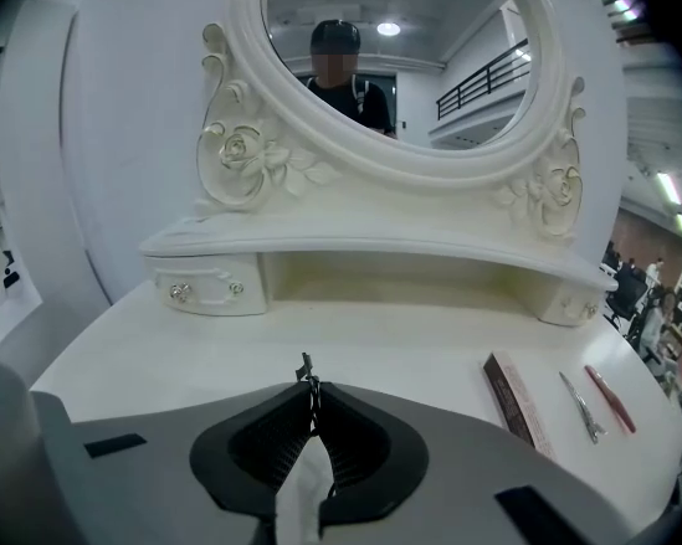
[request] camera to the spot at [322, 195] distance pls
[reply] roughly 0.26m
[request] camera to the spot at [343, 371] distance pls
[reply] roughly 0.14m
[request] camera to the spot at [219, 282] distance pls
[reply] roughly 0.17m
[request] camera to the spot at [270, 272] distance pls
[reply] roughly 0.21m
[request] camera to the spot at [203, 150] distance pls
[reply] roughly 0.22m
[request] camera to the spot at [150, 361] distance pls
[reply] roughly 0.12m
